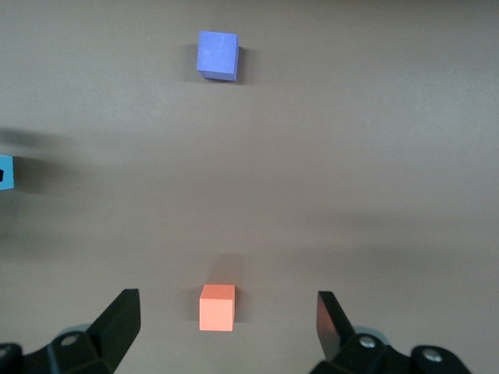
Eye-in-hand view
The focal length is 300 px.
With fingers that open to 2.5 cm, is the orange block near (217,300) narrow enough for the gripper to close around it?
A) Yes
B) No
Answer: B
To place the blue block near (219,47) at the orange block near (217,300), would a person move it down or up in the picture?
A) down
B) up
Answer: A
